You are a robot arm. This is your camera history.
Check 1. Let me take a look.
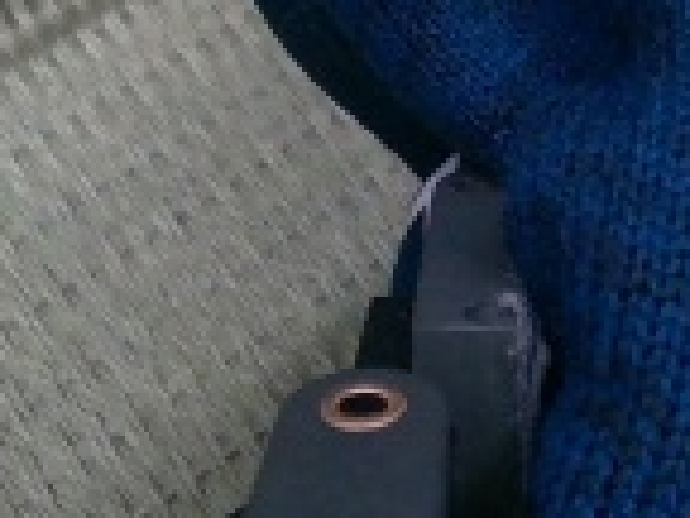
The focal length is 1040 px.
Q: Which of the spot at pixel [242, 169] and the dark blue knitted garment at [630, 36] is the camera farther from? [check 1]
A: the spot at pixel [242, 169]
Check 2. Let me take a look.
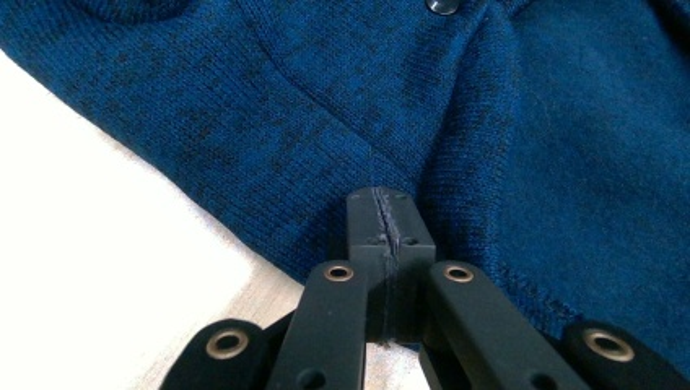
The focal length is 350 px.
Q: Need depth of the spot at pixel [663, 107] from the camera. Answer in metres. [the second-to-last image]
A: 0.083 m
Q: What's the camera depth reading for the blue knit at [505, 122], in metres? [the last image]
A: 0.120 m
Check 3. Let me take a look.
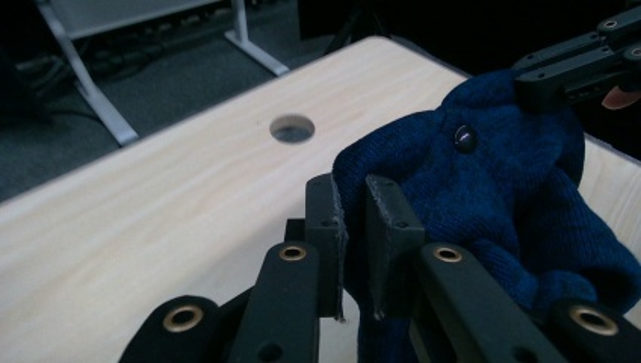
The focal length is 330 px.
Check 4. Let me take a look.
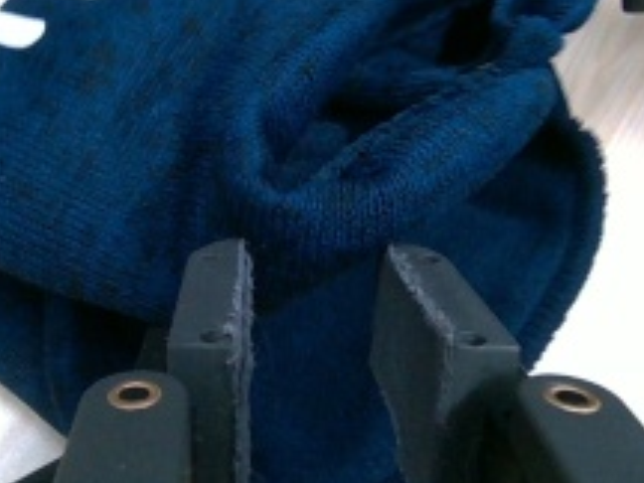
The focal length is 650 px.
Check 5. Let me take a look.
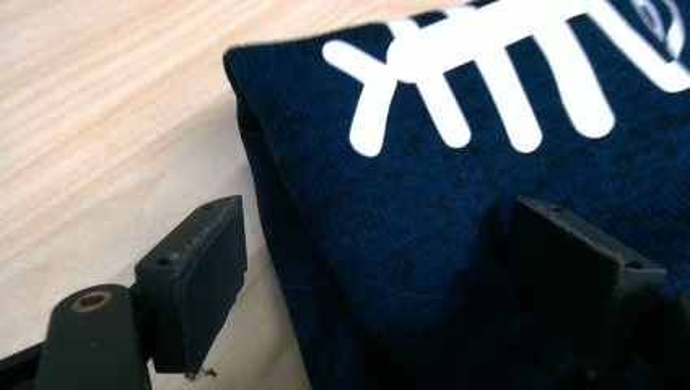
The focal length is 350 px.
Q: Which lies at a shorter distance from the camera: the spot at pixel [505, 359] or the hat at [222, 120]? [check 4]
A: the spot at pixel [505, 359]
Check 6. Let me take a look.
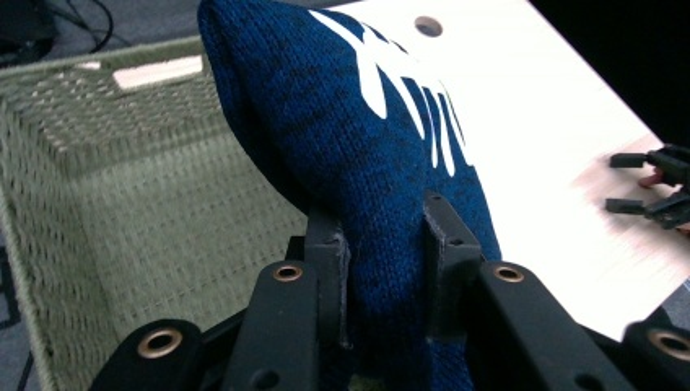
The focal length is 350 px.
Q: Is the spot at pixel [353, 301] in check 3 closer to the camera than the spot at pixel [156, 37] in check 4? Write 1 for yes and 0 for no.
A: 0
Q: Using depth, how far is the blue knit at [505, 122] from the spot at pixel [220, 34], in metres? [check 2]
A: 0.097 m
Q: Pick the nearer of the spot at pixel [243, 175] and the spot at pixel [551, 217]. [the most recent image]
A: the spot at pixel [243, 175]
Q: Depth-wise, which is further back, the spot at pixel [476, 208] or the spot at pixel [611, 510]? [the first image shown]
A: the spot at pixel [476, 208]
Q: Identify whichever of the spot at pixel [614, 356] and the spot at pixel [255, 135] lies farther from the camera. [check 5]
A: the spot at pixel [255, 135]
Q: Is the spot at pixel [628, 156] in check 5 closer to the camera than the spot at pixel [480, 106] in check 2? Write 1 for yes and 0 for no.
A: 1
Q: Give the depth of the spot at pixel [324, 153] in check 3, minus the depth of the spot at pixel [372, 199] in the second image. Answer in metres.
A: 0.245 m
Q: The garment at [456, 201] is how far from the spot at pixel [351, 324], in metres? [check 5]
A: 0.042 m
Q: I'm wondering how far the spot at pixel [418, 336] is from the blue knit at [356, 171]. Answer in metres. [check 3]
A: 0.048 m
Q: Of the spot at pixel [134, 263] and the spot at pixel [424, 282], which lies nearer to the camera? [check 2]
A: the spot at pixel [424, 282]
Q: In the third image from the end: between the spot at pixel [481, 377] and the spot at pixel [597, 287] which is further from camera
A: the spot at pixel [597, 287]
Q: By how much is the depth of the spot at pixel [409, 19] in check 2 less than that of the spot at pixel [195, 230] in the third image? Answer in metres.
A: 0.120 m
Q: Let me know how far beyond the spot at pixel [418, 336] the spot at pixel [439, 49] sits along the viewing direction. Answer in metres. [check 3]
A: 1.095 m
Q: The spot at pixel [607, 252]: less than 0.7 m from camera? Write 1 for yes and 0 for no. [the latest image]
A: 1
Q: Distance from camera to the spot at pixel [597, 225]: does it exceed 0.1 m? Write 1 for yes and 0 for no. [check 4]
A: 1
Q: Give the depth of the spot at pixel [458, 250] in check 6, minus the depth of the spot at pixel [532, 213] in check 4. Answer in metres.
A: -0.120 m
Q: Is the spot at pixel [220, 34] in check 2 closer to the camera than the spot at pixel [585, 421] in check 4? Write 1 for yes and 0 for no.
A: 0
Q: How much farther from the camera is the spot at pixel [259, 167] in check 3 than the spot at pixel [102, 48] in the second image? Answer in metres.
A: 0.204 m
